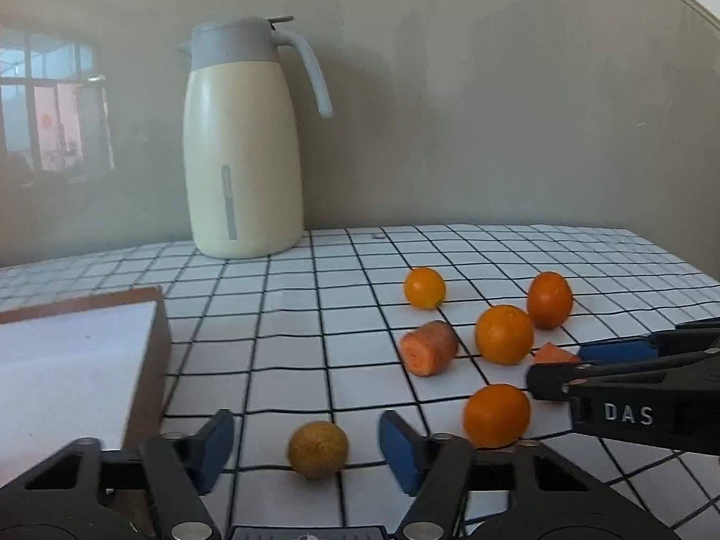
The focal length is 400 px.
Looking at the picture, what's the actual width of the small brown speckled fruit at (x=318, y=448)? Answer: 2.6 cm
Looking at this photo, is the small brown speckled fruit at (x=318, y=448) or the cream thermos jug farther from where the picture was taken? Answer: the cream thermos jug
